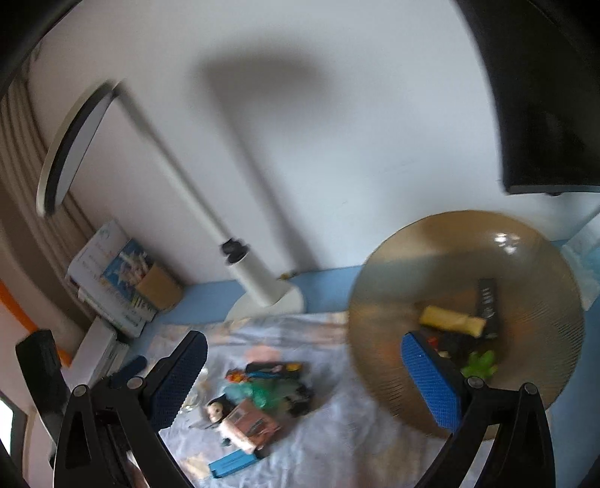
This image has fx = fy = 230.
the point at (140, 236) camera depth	551 mm
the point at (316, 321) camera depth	327 mm
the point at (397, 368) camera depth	215 mm
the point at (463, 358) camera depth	189 mm
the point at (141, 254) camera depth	539 mm
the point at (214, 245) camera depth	476 mm
